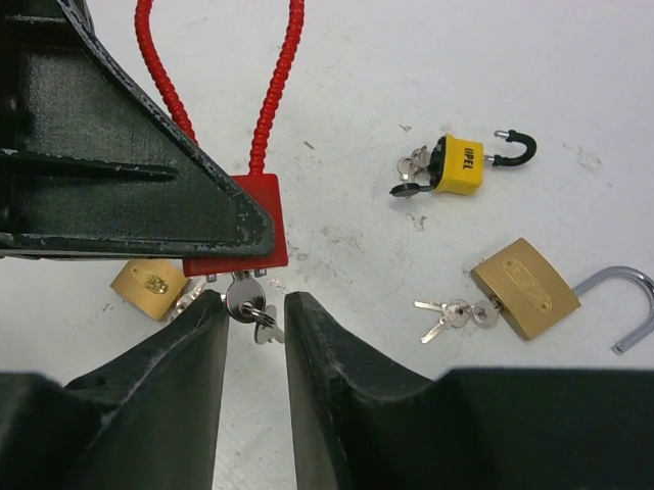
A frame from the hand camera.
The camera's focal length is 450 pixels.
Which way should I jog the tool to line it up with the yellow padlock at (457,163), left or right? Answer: right
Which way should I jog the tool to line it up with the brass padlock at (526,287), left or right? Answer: right
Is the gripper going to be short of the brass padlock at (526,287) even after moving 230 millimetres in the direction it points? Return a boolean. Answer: false
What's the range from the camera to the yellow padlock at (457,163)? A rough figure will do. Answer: 370 millimetres
